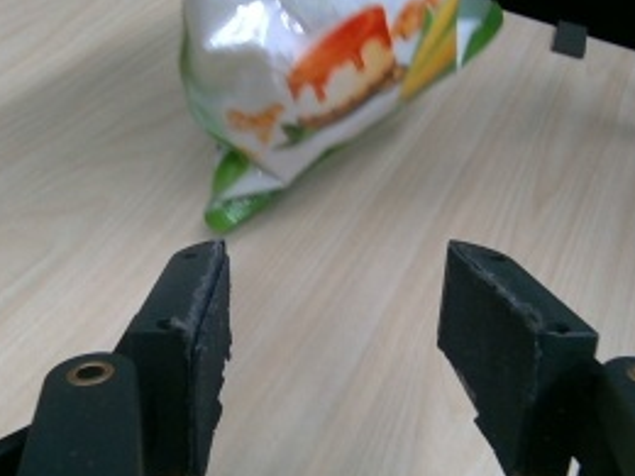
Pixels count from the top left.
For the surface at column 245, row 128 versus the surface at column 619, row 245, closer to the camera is the surface at column 245, row 128.
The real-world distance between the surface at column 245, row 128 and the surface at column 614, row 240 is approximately 174 mm.
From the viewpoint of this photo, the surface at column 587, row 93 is 329 mm away.
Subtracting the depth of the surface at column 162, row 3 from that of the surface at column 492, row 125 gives -53 mm.
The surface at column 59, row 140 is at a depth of 247 mm.
